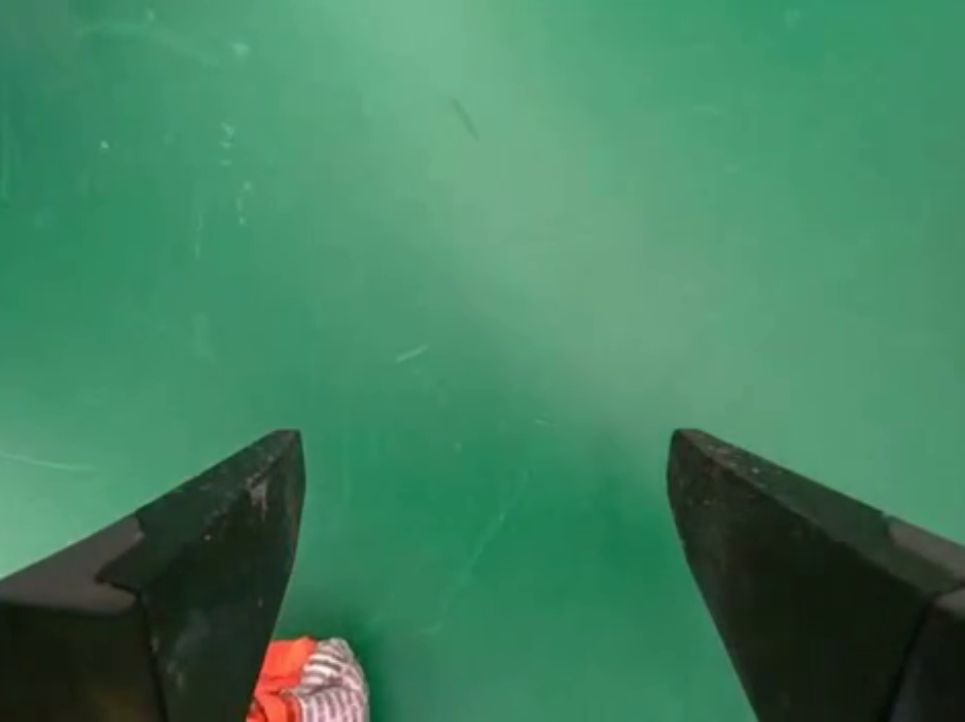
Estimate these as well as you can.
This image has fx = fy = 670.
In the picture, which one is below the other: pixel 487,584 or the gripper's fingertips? pixel 487,584
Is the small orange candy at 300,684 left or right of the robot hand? left
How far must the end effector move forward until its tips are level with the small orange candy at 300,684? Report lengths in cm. approximately 0.5 cm
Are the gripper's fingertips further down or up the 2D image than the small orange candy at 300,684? up
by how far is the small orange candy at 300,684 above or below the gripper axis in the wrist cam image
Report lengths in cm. 5.4 cm down
